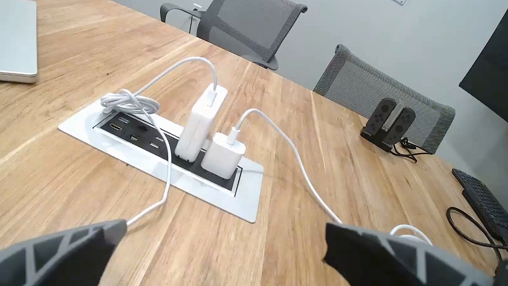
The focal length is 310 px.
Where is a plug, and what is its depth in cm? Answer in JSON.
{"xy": [201, 116], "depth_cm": 34.0}
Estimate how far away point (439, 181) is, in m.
0.731
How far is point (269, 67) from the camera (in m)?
1.298
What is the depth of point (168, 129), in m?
0.425
